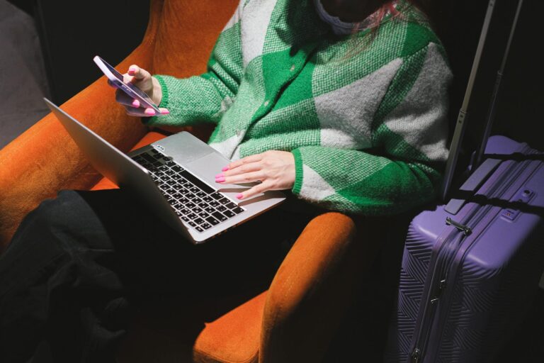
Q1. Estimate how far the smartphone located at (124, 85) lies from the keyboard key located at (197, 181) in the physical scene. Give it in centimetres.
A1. Roughly 20 centimetres.

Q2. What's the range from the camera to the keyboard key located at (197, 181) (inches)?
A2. Roughly 58 inches.

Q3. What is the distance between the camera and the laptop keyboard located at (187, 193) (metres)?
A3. Roughly 1.43 metres.

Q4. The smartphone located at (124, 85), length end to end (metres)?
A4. Roughly 0.14 metres.

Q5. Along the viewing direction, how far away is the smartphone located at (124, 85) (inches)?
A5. Roughly 56 inches.

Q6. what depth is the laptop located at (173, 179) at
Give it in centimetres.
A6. Roughly 147 centimetres.

